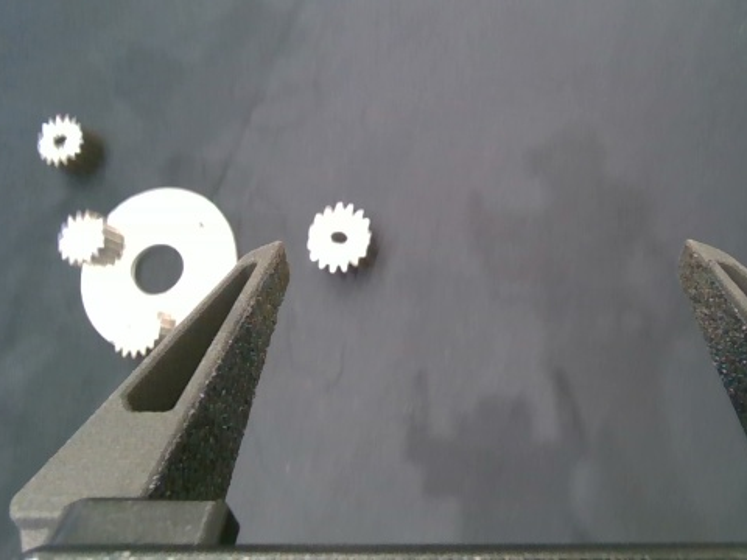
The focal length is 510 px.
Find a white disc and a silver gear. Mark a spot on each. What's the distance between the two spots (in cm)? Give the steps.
White disc: at (168, 217), depth: about 43.5 cm
Silver gear: at (92, 241), depth: about 40.7 cm
Difference across the image: about 5.3 cm
Depth difference = 43.5 - 40.7 = 2.8 cm
Straight-line distance = sqrt(difference across the image^2 + depth difference^2) = sqrt(5.3^2 + 2.8^2) = 6.0 cm
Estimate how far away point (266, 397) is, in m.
0.406
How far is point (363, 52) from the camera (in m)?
0.455
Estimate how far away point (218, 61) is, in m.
0.470
